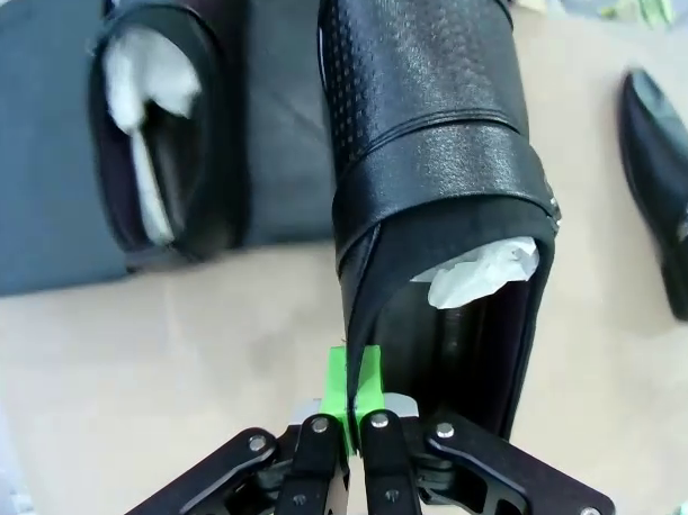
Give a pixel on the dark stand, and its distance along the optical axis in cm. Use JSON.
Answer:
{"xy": [46, 198], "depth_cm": 24.5}

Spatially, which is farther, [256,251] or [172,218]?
[256,251]

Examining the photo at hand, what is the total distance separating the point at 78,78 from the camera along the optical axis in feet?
0.757

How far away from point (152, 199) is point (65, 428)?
28.5 centimetres

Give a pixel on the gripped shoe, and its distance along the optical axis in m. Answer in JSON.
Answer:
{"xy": [429, 130], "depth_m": 0.104}

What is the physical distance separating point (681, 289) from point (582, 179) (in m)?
0.153

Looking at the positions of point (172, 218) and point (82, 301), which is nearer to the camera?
point (172, 218)

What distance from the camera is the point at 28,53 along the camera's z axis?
222 millimetres

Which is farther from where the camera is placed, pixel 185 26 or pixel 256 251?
pixel 256 251

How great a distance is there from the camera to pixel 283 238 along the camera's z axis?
10.57 inches

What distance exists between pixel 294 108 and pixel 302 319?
6.38 inches

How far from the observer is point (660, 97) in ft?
1.005

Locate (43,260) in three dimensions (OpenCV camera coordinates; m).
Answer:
(-0.229, 0.002, 0.252)

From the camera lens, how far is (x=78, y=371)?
0.314 meters

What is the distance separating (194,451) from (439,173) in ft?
1.062

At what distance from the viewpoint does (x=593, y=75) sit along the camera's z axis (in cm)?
34.3

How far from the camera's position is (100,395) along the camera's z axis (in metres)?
0.314

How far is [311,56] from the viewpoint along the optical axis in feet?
0.807

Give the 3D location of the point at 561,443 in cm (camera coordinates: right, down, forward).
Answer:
(20.3, 17.4, 31.7)
